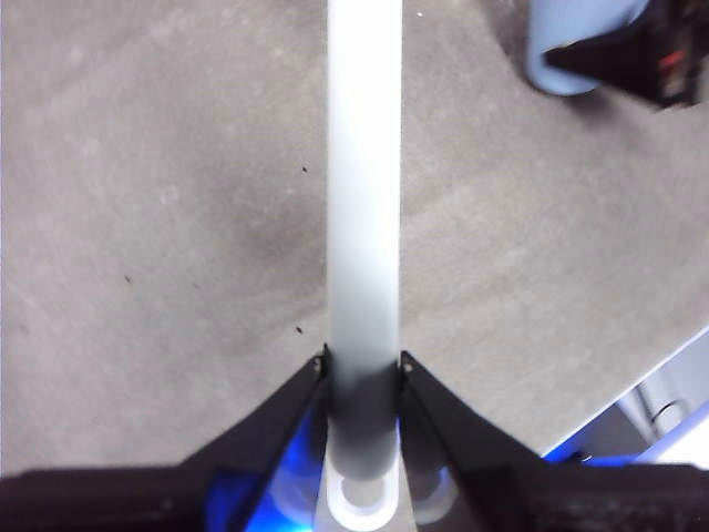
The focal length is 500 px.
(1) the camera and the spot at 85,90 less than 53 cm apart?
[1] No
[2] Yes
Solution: 2
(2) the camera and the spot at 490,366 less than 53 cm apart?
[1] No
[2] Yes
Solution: 2
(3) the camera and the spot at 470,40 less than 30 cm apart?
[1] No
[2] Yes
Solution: 1
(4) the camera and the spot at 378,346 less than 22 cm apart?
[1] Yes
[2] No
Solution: 1
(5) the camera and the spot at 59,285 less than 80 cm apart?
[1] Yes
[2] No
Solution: 1
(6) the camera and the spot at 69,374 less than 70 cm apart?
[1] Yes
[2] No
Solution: 1
